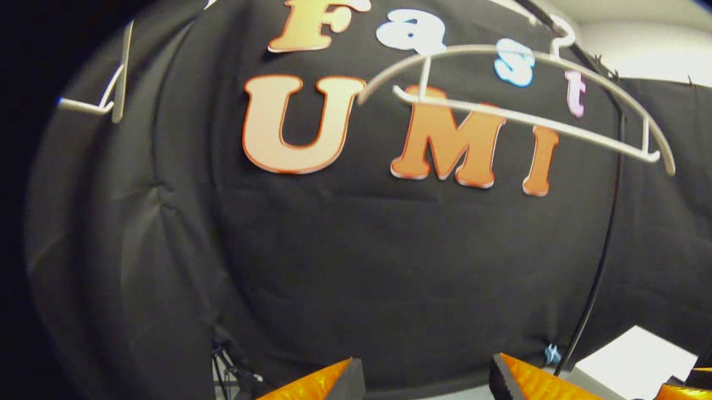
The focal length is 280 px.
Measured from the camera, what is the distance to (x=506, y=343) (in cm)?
79.2

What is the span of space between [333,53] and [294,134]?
27.2cm

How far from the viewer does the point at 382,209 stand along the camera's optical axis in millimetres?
729

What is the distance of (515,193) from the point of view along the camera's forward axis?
71.5 centimetres

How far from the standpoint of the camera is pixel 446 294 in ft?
2.553

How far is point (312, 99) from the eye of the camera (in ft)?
2.174

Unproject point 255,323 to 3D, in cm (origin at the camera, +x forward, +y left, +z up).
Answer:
(78.0, 36.3, -43.8)

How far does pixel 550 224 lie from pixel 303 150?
79.9 centimetres

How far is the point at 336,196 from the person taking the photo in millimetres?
714

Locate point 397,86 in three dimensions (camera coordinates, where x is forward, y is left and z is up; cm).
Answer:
(67.5, -9.3, 35.3)

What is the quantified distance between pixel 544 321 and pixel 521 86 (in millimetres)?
994

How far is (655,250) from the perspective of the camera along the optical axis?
541mm

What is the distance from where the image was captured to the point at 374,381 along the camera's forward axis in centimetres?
84.8

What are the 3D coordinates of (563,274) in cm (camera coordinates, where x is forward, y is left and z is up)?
(71.8, -73.1, -28.4)

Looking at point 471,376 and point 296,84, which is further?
point 471,376

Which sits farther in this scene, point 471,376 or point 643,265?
point 471,376

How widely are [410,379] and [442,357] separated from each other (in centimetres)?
18.7

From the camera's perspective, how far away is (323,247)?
738 mm

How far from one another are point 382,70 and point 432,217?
1.623 ft

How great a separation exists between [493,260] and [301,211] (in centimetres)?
60.8
